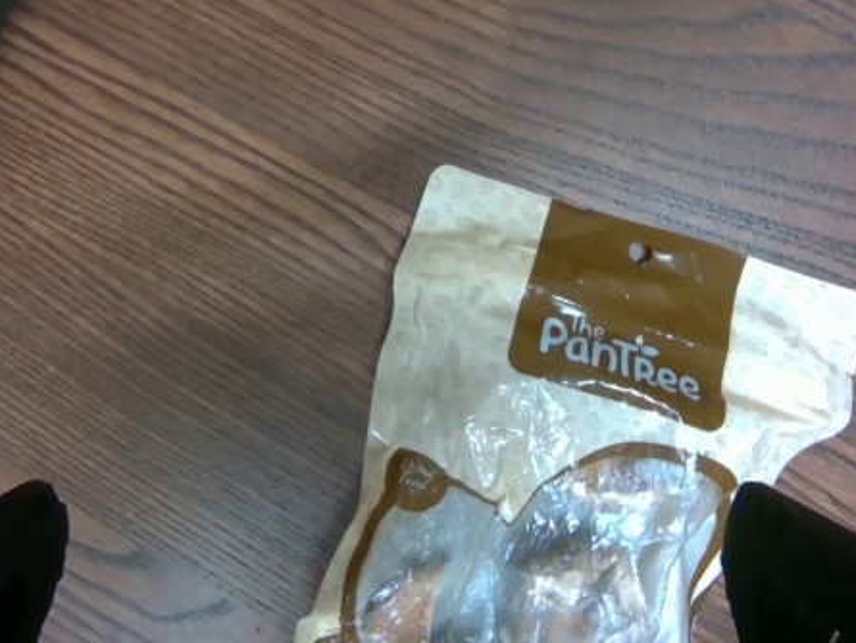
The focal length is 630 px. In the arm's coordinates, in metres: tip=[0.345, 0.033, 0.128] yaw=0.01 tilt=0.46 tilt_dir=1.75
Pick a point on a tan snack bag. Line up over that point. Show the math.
Tan snack bag: at (620, 364)
Spot straight below the gripper: (410, 396)
Gap right in the picture ≈ 0.066 m
Gap up in the picture ≈ 0.013 m
Picture right, in the arm's axes = (cos(yaw), sin(yaw)) = (cos(0.01), sin(0.01)) = (1.000, 0.010)
Picture up, in the arm's axes = (-sin(yaw), cos(yaw)) = (-0.010, 1.000)
Move = gap right × picture right + gap up × picture up = 0.066 × (1.000, 0.010) + 0.013 × (-0.010, 1.000) = (0.066, 0.014) m
Target = tip + move = (0.345, 0.033) + (0.066, 0.014) = (0.411, 0.047) m
Distance to move = √(0.066² + 0.014²) = 0.067 m
Lined up to begin with (within 0.02 m)? 0.067 ≥ 0.02, so no
